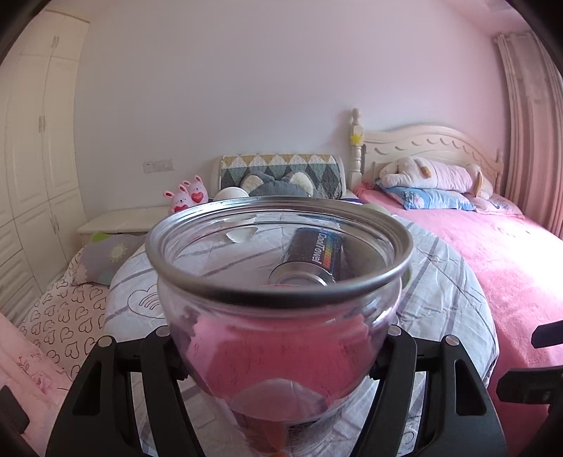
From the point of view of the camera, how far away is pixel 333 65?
1.034 m

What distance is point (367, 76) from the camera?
105.1 cm

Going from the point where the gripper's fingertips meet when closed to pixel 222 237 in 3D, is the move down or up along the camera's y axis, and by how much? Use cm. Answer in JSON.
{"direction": "up", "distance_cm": 3.1}

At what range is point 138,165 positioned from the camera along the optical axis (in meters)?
1.283

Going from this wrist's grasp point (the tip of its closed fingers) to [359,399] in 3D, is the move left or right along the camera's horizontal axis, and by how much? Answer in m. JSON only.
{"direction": "right", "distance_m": 0.056}

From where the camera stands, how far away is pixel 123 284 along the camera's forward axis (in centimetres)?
22.2

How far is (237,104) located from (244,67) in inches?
10.20

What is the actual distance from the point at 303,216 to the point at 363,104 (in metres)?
1.374

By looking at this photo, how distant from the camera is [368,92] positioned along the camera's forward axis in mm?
1097

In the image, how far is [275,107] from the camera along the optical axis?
116.3 cm

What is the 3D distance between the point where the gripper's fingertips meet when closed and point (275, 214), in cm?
5.1

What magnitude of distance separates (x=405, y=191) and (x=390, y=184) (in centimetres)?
10.5

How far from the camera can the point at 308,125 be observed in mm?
1204

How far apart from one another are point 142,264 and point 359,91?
1.446m

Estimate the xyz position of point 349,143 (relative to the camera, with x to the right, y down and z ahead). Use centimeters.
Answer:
(46.3, -55.5, 123.6)

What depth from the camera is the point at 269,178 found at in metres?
1.041

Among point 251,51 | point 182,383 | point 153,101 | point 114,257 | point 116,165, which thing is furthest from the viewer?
point 116,165

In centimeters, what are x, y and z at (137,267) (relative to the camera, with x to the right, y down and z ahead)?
(-19.6, 5.1, 25.9)

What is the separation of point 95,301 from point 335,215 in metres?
1.099

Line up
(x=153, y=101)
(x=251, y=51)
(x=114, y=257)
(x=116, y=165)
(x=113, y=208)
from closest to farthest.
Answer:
1. (x=114, y=257)
2. (x=251, y=51)
3. (x=153, y=101)
4. (x=116, y=165)
5. (x=113, y=208)

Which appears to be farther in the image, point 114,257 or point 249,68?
point 249,68

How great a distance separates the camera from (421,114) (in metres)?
1.127

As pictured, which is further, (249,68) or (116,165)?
(116,165)

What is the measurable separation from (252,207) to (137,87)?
5.471 ft

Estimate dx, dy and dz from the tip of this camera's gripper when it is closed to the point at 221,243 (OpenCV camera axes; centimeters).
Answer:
(-3.6, -2.7, 0.9)

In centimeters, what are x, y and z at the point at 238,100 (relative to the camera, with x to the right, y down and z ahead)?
(-23.5, -80.2, 114.3)

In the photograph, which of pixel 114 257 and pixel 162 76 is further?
pixel 162 76
